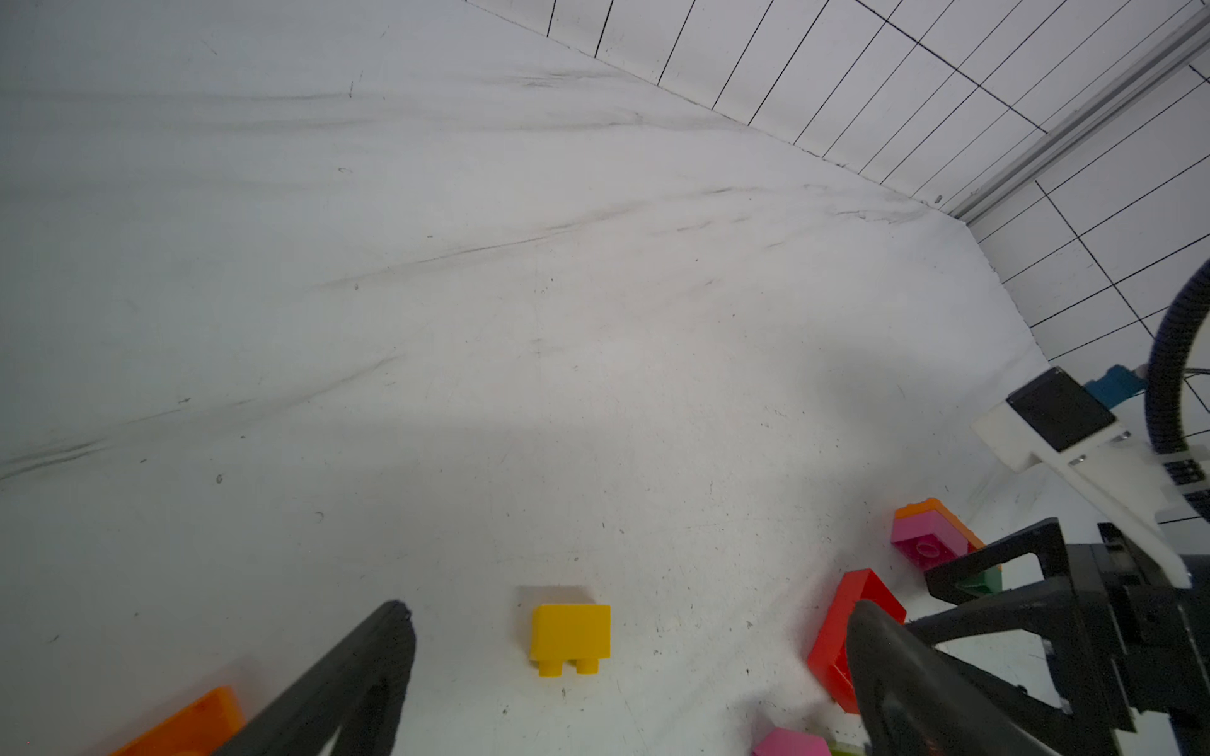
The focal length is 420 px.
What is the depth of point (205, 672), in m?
0.14
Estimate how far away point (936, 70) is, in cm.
51.7
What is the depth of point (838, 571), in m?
0.27
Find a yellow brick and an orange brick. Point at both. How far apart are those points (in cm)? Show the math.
Yellow brick: pixel (571, 635), depth ≈ 17.6 cm
Orange brick: pixel (191, 723), depth ≈ 12.5 cm
Gap in the image plane ≈ 10.6 cm
Depth gap = 17.6 − 12.5 = 5.1 cm
Total distance = √(gap in the image plane² + depth gap²) = √(10.6² + 5.1²) = 11.8 cm
